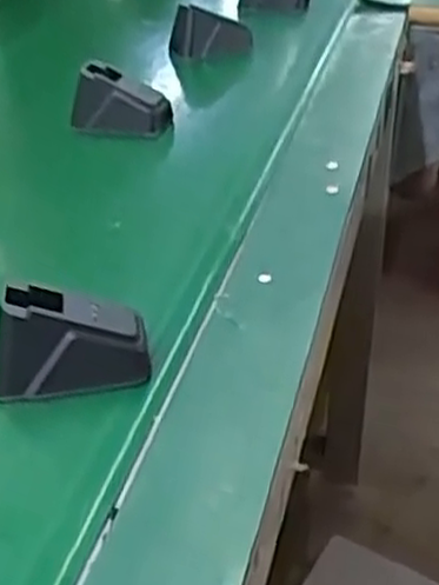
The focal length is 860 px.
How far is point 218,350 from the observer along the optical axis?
385mm

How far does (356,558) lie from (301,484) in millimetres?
162

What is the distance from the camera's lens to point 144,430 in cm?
34.5

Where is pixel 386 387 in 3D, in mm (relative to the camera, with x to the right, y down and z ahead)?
(282, 161, 1441)

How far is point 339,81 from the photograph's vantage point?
2.252ft

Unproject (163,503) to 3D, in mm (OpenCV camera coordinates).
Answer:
(-21, 78, 313)

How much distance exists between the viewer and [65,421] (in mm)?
366

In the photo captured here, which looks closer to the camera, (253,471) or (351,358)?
(253,471)

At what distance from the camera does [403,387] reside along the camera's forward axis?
4.764 feet

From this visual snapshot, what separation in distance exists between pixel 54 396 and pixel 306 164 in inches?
10.44

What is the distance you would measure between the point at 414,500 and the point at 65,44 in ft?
2.590

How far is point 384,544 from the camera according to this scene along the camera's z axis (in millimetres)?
1267

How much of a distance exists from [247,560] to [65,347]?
125mm

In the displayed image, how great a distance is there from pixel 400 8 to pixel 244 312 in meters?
0.566

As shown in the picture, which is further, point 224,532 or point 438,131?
point 438,131

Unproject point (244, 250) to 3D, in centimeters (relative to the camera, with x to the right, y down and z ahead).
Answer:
(1.3, -2.2, 45.8)

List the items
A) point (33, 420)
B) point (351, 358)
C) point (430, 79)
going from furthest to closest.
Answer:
point (351, 358) > point (430, 79) > point (33, 420)

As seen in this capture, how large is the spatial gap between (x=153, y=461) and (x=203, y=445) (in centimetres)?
2.1

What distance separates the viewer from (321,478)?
1285 mm

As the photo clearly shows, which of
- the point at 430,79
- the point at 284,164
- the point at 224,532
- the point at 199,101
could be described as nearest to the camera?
the point at 224,532

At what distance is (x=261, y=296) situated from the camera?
0.428 metres

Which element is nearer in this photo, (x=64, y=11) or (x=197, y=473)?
(x=197, y=473)

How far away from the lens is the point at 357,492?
4.045ft
